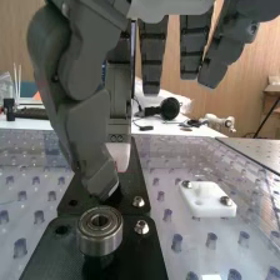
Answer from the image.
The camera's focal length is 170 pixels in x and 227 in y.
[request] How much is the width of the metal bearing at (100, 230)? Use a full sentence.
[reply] The width across the metal bearing at (100, 230) works out to 0.8 in.
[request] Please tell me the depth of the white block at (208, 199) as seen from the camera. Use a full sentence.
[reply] The white block at (208, 199) lies at roughly 5.7 in from the camera.
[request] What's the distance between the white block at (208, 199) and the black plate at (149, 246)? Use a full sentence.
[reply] Measured in 3D, the distance from the white block at (208, 199) to the black plate at (149, 246) is 2.8 in.
